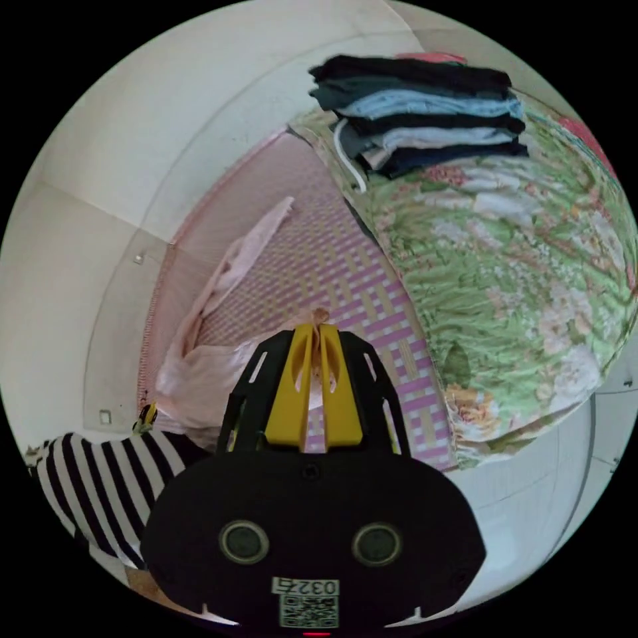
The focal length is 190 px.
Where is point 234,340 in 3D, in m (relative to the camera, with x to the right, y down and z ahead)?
(-0.244, 0.036, 0.508)

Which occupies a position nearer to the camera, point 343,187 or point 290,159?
point 343,187

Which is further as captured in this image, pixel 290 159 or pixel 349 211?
pixel 290 159

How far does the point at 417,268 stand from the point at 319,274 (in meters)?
0.212

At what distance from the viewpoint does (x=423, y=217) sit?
24.5cm

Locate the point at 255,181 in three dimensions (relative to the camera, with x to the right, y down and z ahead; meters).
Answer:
(-0.358, -0.816, 0.825)

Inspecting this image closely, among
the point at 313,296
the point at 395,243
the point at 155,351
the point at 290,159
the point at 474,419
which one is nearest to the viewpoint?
the point at 474,419

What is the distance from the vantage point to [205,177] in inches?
44.80

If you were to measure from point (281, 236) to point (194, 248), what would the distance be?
973mm

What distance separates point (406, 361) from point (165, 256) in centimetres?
237.3

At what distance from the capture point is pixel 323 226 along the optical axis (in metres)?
0.437

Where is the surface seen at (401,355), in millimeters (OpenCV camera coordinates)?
(126, 43, 273)

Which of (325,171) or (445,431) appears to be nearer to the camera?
(445,431)

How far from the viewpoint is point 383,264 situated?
12.87 inches

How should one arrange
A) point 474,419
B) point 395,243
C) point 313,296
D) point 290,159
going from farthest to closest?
point 290,159
point 313,296
point 395,243
point 474,419

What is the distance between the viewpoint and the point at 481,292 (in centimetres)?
17.9

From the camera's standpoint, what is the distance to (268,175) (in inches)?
29.64

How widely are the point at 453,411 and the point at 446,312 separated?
0.127 metres

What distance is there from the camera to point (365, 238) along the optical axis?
36.2 cm

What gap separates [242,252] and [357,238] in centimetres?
41.1

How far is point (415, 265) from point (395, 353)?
0.139 meters

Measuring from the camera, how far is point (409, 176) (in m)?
0.283

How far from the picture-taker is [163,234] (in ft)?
5.004
